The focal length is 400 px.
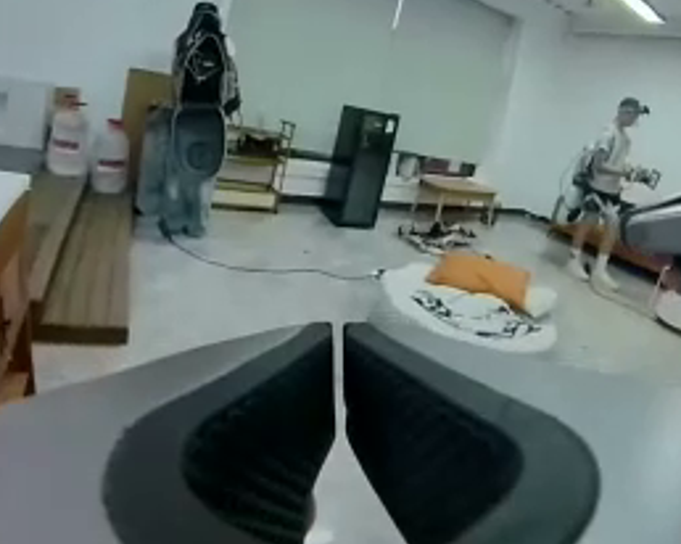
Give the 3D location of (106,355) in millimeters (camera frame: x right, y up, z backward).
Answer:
(-883, -363, -1478)

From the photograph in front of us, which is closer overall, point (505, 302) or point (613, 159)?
point (505, 302)

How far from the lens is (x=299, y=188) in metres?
3.66

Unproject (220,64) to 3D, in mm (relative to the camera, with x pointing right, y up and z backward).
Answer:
(-728, 1182, -2061)

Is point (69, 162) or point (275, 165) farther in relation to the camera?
point (275, 165)

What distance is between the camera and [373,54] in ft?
11.20

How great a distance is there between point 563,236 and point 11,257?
200.41 inches

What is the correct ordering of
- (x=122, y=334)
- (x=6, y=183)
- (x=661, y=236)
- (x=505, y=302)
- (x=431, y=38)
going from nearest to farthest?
(x=661, y=236)
(x=6, y=183)
(x=122, y=334)
(x=505, y=302)
(x=431, y=38)

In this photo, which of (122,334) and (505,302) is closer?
(122,334)

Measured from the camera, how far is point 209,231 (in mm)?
2730

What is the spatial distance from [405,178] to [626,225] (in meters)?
4.08

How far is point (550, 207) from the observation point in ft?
16.14

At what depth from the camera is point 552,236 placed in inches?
180.56

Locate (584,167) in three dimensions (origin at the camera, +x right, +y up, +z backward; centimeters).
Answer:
(219.2, 80.6, -316.5)

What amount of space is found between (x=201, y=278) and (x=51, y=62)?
1.99m

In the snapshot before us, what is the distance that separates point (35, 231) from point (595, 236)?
14.517 ft

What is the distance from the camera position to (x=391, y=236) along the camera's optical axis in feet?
11.53

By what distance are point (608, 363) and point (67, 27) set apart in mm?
4211

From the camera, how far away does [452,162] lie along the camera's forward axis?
449.9 cm

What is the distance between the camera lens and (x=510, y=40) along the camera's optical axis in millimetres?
4084

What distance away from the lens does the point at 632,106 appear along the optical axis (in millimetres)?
2805

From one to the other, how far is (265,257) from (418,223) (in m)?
1.87

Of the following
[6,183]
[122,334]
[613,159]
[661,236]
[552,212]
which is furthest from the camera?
[552,212]
